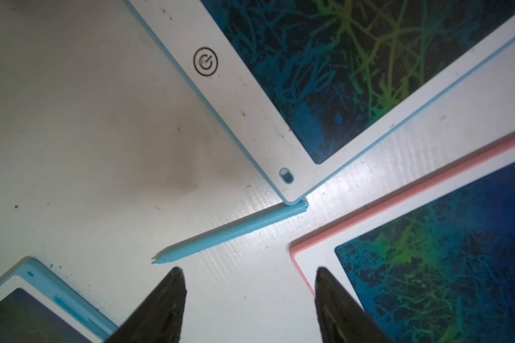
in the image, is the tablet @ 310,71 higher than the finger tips Yes.
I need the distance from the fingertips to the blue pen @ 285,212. That's about 4.9 cm.
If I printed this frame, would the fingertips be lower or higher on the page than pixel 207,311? The fingertips are higher in the frame.
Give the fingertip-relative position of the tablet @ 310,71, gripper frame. It needs 3.3 cm right, 8.4 cm up and 5.4 cm forward.
